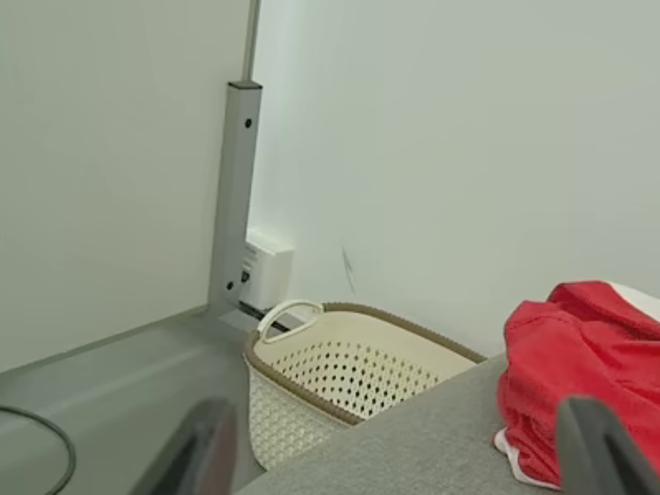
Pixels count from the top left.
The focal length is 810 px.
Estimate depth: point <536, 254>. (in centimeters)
That's 85 cm.

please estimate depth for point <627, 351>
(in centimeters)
Roughly 44 cm from the viewpoint.

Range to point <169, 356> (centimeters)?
Depth: 111 cm.

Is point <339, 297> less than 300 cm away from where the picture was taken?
Yes.

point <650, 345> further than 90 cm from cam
No.

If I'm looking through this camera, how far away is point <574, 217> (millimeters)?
About 816 mm from the camera.

